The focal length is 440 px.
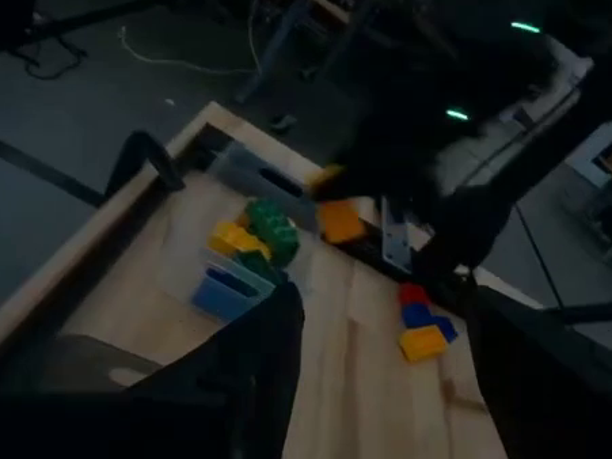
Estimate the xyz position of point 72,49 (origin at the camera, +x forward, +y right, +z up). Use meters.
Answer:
(2.142, -1.075, 0.834)

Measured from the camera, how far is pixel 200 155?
22.79 inches

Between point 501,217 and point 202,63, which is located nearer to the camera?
point 501,217

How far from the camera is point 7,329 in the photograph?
12.36 inches

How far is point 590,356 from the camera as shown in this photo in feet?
0.21

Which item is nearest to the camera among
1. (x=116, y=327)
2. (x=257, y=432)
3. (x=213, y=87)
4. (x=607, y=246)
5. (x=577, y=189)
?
(x=257, y=432)

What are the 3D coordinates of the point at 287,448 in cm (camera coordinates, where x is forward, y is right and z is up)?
(36.7, -1.5, -18.3)

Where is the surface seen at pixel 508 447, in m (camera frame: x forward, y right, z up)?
(0.082, 0.040, -0.043)

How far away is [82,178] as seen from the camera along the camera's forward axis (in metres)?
1.62

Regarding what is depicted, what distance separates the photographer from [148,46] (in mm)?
2552

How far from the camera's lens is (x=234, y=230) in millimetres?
477

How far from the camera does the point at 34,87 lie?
1823 millimetres

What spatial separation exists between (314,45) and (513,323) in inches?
125.61

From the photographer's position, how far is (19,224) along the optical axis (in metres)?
1.36

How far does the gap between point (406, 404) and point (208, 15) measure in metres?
3.48

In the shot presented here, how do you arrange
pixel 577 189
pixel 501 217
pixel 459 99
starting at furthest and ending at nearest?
1. pixel 577 189
2. pixel 501 217
3. pixel 459 99

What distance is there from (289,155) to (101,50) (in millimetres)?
1967

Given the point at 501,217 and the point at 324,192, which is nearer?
the point at 324,192

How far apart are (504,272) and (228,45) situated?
250.9cm

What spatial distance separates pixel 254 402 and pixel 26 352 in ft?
0.99

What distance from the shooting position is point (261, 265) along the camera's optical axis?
0.43 metres

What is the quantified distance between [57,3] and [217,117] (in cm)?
223.3
